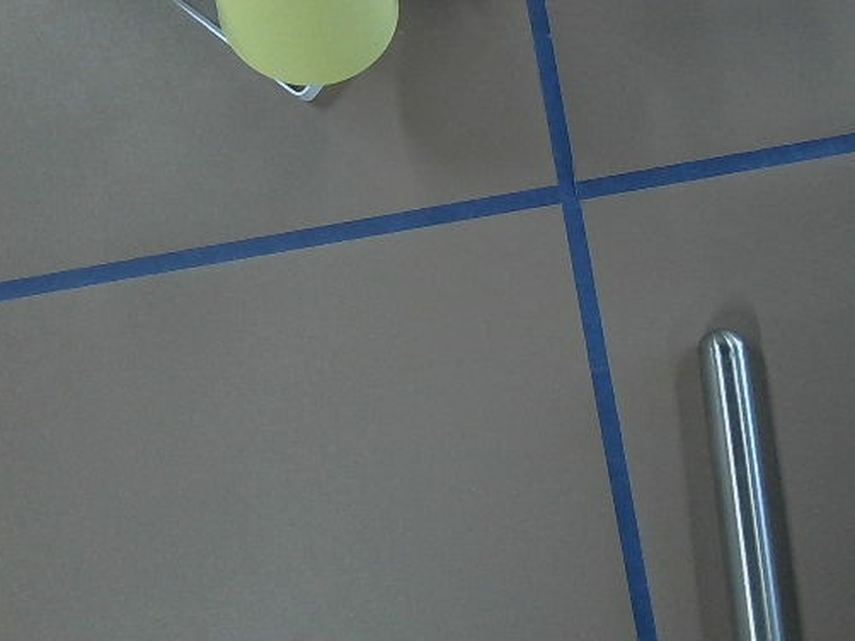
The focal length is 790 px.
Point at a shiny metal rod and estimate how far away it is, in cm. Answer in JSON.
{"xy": [762, 606], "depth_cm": 38.1}
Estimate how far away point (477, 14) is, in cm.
42.0
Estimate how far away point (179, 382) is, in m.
0.414
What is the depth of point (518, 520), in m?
0.404
